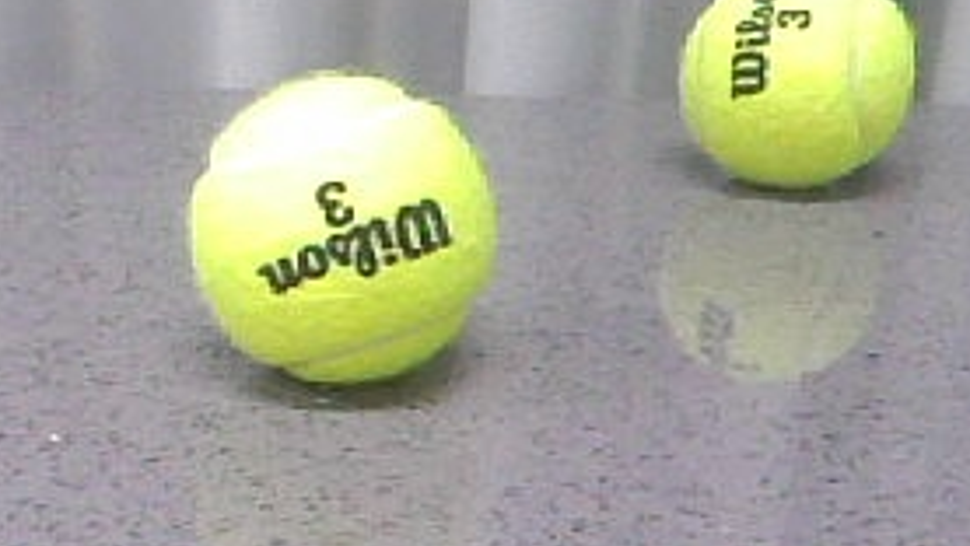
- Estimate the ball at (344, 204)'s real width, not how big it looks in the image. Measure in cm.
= 6.6
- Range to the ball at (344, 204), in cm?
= 35.6
